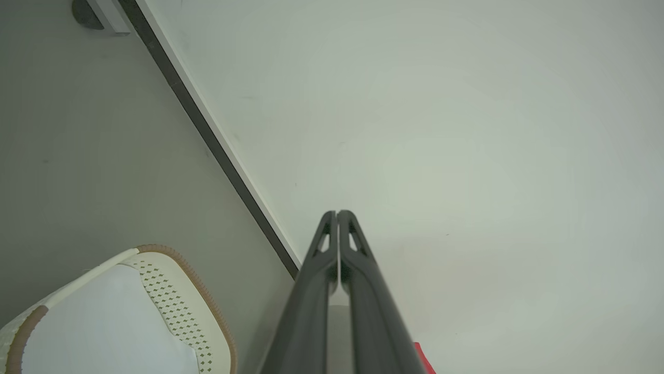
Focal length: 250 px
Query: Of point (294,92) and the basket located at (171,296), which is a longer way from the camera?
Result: point (294,92)
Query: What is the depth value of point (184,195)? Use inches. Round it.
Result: Somewhere near 24 in.
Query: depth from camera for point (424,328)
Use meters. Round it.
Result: 1.04 m.
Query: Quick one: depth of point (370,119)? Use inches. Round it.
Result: About 26 in.
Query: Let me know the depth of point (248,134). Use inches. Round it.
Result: The camera is 28 in from point (248,134).
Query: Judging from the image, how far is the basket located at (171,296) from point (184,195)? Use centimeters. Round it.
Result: That's roughly 27 cm.
